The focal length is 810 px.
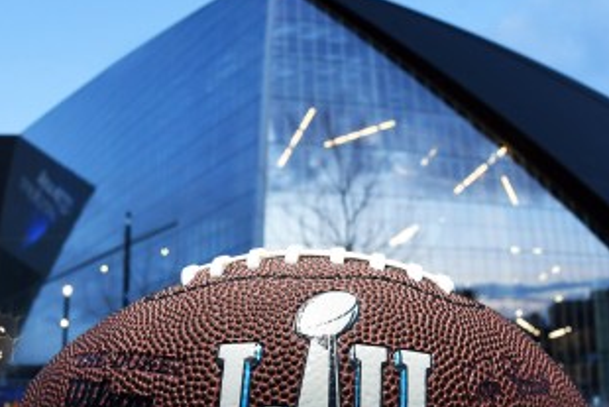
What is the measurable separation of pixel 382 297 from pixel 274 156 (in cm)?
3196

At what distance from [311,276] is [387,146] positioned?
1330 inches

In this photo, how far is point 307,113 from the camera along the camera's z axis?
35.8 meters

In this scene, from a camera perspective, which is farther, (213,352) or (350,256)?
(350,256)

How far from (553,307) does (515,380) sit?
122 ft

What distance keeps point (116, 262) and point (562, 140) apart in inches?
953

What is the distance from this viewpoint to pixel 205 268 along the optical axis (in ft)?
10.6

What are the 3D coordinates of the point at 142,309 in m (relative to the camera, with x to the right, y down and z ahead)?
(-0.62, 0.40, 3.08)

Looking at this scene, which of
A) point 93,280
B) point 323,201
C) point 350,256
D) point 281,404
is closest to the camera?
point 281,404

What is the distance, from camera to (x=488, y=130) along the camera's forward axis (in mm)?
38998

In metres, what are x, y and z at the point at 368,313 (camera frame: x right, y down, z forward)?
(0.22, 0.37, 2.74)

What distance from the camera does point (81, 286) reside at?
1901 inches

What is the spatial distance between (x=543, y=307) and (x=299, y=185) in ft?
43.5

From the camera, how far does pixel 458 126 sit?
38494 millimetres

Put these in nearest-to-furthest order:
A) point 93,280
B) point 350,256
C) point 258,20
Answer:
point 350,256, point 258,20, point 93,280

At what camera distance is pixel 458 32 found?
43.0 metres

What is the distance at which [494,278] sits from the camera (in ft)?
122

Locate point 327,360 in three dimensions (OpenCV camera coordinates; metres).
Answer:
(0.07, 0.50, 2.55)

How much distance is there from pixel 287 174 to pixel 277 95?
13.2ft

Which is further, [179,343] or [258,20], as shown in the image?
[258,20]

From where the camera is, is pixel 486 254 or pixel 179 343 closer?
pixel 179 343

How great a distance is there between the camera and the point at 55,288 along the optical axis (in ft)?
166

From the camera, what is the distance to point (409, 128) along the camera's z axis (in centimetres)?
3717
